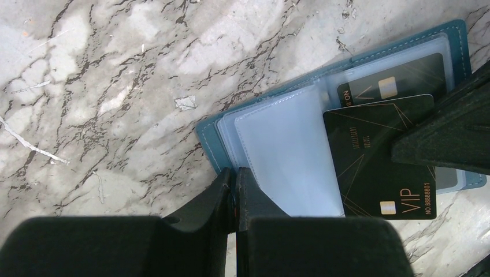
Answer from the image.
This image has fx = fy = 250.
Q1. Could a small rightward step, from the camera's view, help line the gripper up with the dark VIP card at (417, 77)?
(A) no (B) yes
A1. B

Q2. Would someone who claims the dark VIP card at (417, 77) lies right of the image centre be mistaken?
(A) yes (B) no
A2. B

